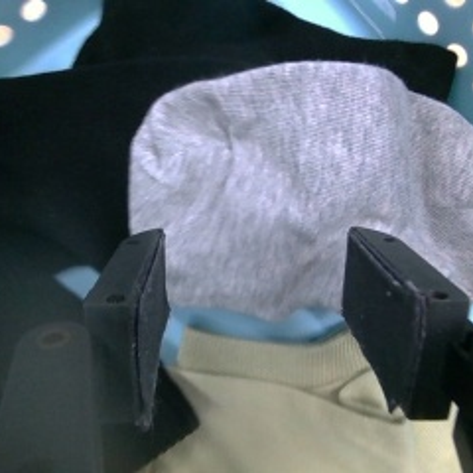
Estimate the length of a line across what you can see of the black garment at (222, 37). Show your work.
Real size ≈ 12.4 cm
Edges: (98, 26), (453, 59)
Size in pixels = sqrt((453 - 98)^2 + (59 - 26)^2) = 357 px
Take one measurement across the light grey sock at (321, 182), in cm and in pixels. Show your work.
Real size ≈ 7.3 cm
Edges: (309, 63), (334, 308)
Size in pixels = sqrt((334 - 309)^2 + (308 - 63)^2) = 246 px
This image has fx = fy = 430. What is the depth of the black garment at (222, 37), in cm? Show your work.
Depth = focal length * real size / size in pixels = 430 * 12.4 / 357 = 14.9 cm
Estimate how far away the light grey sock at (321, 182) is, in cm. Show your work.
Depth = focal length * real size / size in pixels = 430 * 7.3 / 246 = 12.8 cm
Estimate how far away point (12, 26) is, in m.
0.15
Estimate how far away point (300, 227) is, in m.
0.13
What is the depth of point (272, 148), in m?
0.12
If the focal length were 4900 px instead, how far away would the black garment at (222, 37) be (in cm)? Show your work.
Depth = focal length * real size / size in pixels = 4900 * 12.4 / 357 = 170.2 cm
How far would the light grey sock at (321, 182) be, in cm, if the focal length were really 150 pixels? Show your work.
Depth = focal length * real size / size in pixels = 150 * 7.3 / 246 = 4.5 cm
